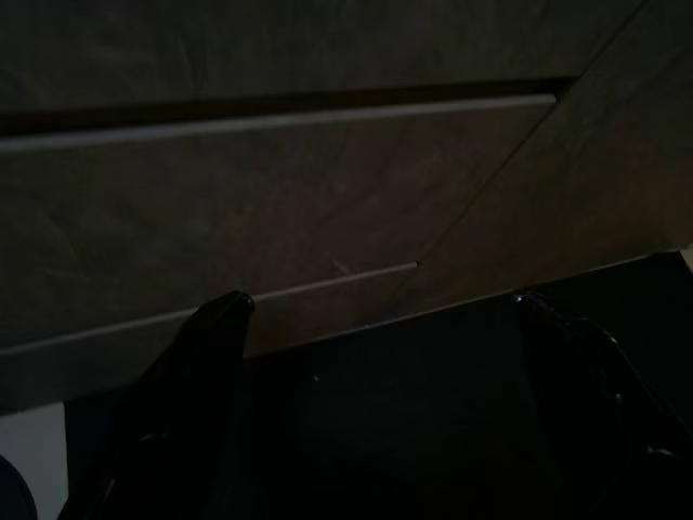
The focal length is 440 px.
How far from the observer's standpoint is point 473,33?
0.688ft

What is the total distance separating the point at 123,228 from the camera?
0.874 ft

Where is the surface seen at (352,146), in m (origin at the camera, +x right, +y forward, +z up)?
(0.001, 0.261, 0.062)

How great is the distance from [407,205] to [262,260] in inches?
4.98

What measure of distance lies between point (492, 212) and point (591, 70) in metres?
0.174

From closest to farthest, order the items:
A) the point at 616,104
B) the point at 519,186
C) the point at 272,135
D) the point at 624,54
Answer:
the point at 272,135 → the point at 624,54 → the point at 616,104 → the point at 519,186

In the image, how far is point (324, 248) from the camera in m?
0.382

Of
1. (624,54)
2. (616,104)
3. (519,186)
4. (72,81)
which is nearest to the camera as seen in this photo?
(72,81)

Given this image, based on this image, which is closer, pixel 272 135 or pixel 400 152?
pixel 272 135

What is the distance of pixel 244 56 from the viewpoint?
7.11 inches

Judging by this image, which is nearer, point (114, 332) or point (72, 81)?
point (72, 81)

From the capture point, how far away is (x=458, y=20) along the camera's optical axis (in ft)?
0.653

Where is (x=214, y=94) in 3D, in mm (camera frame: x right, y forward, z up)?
(-59, 194, 69)

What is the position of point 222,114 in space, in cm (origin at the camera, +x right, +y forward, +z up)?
(-6.0, 20.7, 6.4)

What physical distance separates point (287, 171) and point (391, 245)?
0.183 meters

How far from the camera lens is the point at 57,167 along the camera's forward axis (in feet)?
0.682

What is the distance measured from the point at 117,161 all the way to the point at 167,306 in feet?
0.653

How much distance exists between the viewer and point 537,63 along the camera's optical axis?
0.247 m

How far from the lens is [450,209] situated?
1.279 feet

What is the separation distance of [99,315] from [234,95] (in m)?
0.260

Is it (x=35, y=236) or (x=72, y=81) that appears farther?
(x=35, y=236)

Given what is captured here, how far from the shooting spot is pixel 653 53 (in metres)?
0.273

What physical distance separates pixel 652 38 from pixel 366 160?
180 mm
